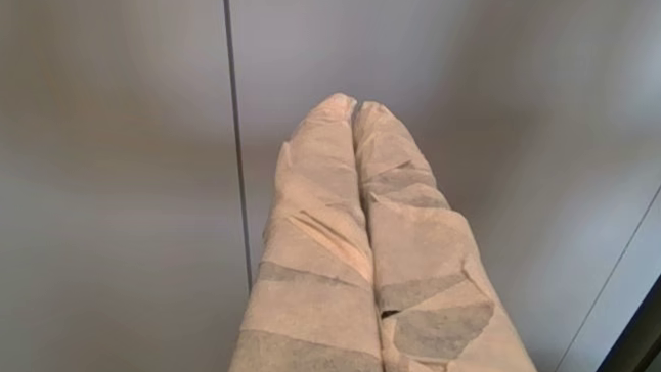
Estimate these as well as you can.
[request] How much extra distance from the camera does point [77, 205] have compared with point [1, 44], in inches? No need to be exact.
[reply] 6
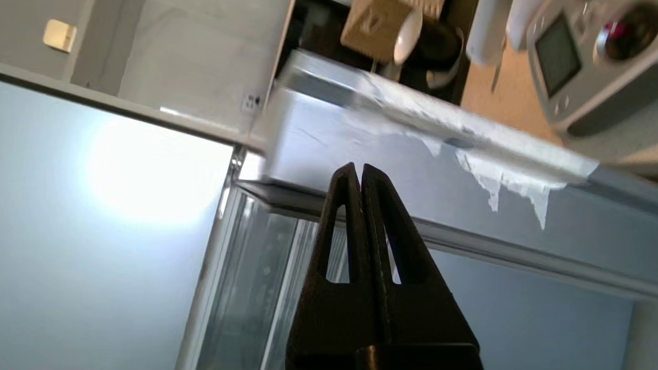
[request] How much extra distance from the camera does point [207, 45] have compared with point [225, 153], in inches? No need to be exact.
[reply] 24
